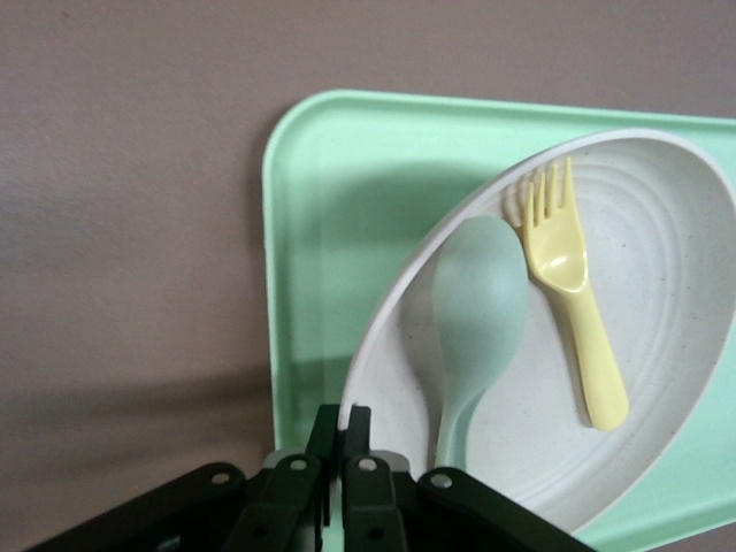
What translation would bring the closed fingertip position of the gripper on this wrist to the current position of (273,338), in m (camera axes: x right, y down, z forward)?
(-0.030, -0.039, 0.018)

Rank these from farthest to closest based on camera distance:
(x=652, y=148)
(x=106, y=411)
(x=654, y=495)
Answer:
1. (x=654, y=495)
2. (x=106, y=411)
3. (x=652, y=148)

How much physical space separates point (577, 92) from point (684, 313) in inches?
4.66

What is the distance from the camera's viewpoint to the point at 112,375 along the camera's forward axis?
17.9 centimetres

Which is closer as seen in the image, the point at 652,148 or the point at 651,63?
the point at 652,148

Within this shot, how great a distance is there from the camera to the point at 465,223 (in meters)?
0.15

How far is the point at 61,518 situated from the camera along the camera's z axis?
18.2cm

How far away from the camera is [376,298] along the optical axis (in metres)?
0.20

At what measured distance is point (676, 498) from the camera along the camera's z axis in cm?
30.2

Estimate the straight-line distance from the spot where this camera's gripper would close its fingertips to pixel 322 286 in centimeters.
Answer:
6.9

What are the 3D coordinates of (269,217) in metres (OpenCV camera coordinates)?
(-0.040, -0.025, 0.174)

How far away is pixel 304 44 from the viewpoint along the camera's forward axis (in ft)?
0.59

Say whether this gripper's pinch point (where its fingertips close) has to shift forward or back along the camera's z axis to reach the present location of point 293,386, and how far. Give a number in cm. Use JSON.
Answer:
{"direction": "forward", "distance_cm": 3.6}

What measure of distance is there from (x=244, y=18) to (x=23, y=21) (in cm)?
7.3

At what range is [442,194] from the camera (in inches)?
8.11

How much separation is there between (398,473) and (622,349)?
0.14m

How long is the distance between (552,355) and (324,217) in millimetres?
116

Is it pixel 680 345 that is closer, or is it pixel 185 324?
pixel 185 324

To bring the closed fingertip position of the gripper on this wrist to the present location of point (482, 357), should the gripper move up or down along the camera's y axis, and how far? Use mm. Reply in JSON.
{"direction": "up", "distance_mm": 35}

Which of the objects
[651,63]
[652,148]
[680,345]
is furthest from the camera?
[651,63]

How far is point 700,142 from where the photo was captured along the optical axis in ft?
0.82

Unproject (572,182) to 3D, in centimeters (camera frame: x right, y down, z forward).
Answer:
(7.2, -3.6, 16.0)

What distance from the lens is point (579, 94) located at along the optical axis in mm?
223

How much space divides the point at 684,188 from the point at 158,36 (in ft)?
0.68

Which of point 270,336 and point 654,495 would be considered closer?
point 270,336

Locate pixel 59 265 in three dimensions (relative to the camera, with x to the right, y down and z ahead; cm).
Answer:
(-11.7, -0.6, 16.6)

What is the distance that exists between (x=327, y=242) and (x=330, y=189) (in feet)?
0.07
